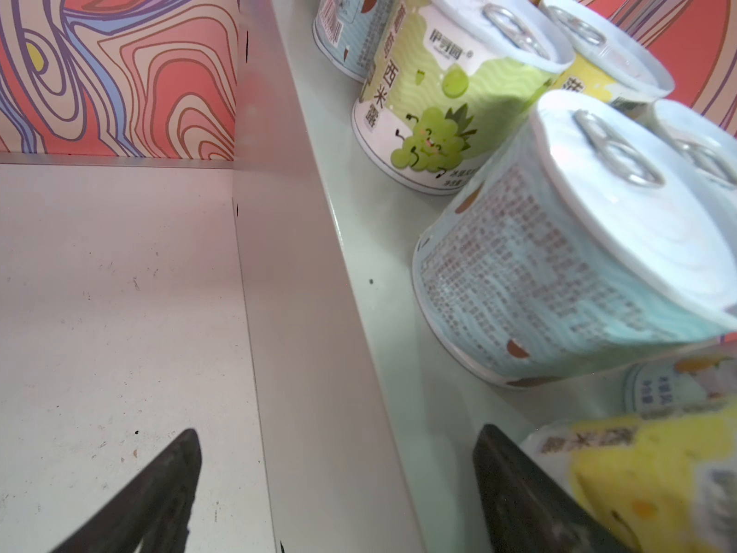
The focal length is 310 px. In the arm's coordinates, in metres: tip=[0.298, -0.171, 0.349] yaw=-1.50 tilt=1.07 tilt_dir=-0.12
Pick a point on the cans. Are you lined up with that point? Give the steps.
Cans: at (561, 268)
Where the gripper would land if it went straight down: (241, 477)
Gap right in the picture ≈ 0.037 m
Gap up in the picture ≈ 0.032 m
Picture right, in the arm's axes = (cos(yaw), sin(yaw)) = (cos(-1.50), sin(-1.50)) = (0.071, -0.997)
Picture up, in the arm's axes = (-sin(yaw), cos(yaw)) = (0.997, 0.071)
Move = gap right · picture right + gap up · picture up = 0.037 · (0.071, -0.997) + 0.032 · (0.997, 0.071) = (0.035, -0.035) m
Target = tip + move = (0.298, -0.171) + (0.035, -0.035) = (0.333, -0.206) m
Distance to move = √(0.035² + (-0.035)²) = 0.049 m
Lined up (within 0.02 m)? 0.049 ≥ 0.02, so no
